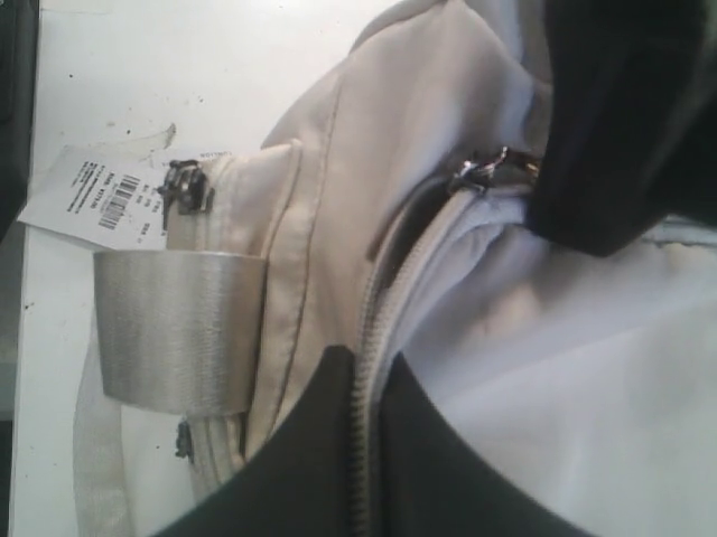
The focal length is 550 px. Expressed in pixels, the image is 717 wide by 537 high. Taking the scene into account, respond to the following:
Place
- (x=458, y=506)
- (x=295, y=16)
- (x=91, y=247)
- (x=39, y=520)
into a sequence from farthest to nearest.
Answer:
(x=295, y=16), (x=91, y=247), (x=39, y=520), (x=458, y=506)

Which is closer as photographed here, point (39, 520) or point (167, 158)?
point (39, 520)

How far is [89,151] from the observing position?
28.9cm

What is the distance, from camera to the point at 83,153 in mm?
288

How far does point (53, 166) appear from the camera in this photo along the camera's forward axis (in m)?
0.281

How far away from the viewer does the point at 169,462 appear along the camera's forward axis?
0.790 ft

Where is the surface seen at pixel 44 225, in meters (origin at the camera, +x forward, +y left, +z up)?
(0.268, 0.151, 0.009)

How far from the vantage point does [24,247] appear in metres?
0.265

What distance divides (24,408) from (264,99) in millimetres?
200

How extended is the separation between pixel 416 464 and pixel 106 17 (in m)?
0.338

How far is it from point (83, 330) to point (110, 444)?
0.173 ft

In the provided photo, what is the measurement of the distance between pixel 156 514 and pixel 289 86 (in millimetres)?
236

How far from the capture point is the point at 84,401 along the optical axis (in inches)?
9.55

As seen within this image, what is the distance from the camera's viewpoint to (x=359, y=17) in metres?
0.370

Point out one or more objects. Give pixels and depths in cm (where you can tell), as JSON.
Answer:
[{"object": "paper label", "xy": [95, 190], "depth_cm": 28.0}, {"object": "webbing handle", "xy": [180, 329]}]

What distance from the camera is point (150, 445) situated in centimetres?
24.2

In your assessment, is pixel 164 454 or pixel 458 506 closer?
pixel 458 506

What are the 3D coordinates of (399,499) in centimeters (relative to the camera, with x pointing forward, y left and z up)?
(6.7, -0.5, -3.1)
